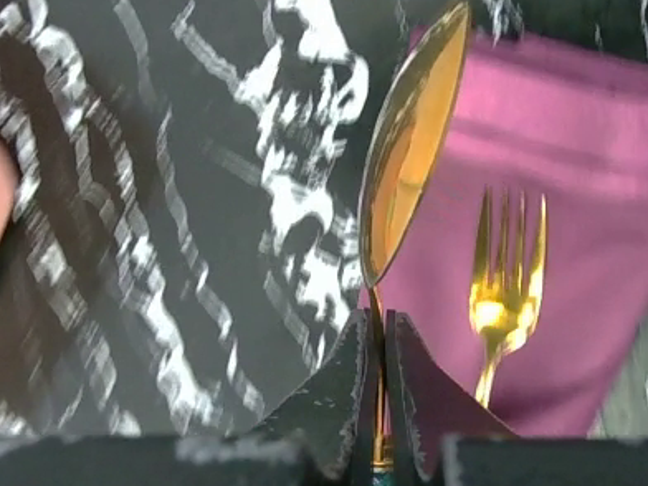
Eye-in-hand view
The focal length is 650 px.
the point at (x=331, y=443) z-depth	7.7 centimeters
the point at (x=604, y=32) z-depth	18.5 centimeters
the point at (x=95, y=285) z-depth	33.6 centimeters
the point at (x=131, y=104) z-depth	29.3 centimeters
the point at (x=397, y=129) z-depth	12.5 centimeters
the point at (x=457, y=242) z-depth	20.7 centimeters
